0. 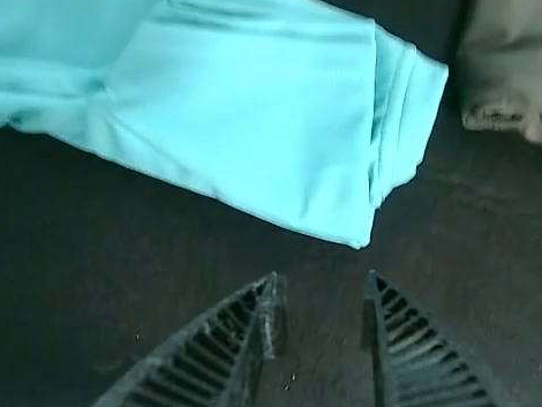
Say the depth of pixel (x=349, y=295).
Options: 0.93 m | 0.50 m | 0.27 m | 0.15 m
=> 0.27 m
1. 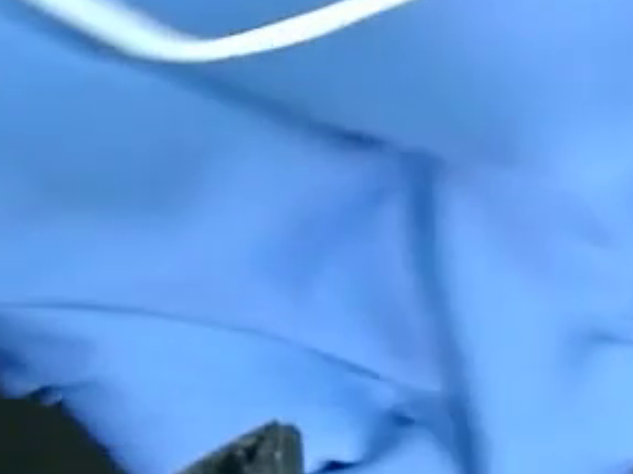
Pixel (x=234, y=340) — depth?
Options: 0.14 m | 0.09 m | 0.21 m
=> 0.21 m
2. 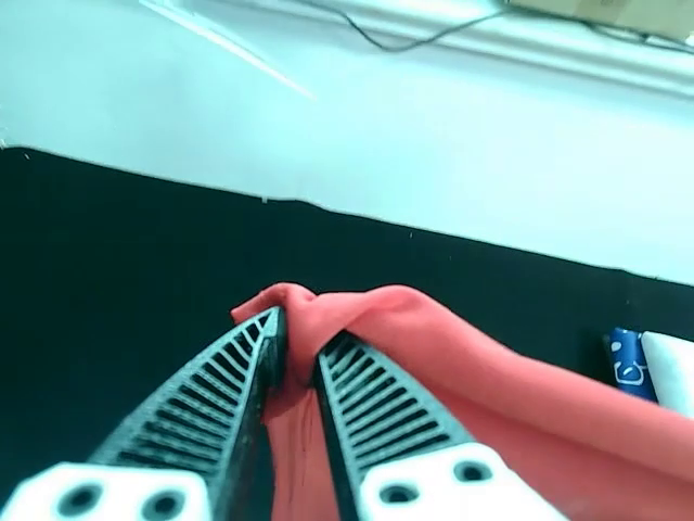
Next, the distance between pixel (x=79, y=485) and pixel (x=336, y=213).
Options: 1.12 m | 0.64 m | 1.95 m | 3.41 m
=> 0.64 m
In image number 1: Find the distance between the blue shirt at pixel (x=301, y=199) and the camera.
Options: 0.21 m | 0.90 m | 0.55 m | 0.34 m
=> 0.21 m
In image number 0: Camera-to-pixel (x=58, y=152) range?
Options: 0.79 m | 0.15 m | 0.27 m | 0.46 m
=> 0.27 m
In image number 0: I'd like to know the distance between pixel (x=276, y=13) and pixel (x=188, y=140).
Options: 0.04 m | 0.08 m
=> 0.08 m
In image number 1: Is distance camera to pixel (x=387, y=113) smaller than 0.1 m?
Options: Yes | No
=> No
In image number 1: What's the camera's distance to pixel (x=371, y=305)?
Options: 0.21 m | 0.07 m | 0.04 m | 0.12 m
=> 0.21 m
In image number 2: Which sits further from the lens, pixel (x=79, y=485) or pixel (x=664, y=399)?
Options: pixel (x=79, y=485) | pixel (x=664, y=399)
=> pixel (x=664, y=399)
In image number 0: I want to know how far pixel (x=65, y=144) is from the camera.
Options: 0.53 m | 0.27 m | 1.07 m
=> 0.27 m
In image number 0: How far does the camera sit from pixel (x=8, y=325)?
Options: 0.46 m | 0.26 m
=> 0.26 m
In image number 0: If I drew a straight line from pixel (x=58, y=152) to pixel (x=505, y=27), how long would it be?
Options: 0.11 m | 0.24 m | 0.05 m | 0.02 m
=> 0.24 m
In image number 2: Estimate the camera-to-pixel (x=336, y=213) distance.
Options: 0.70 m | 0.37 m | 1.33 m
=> 0.70 m
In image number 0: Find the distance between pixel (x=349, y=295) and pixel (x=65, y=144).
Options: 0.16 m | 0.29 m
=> 0.16 m
